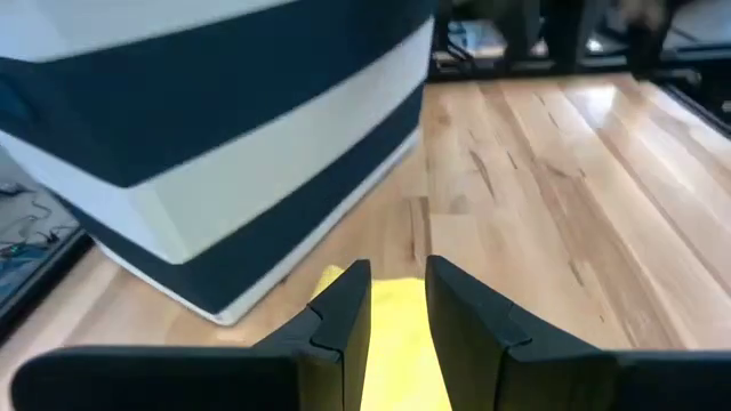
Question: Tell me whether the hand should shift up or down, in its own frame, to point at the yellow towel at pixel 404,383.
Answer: Down.

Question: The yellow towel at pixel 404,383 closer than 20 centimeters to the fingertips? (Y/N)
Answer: Y.

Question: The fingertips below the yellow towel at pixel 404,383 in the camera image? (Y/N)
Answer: N.

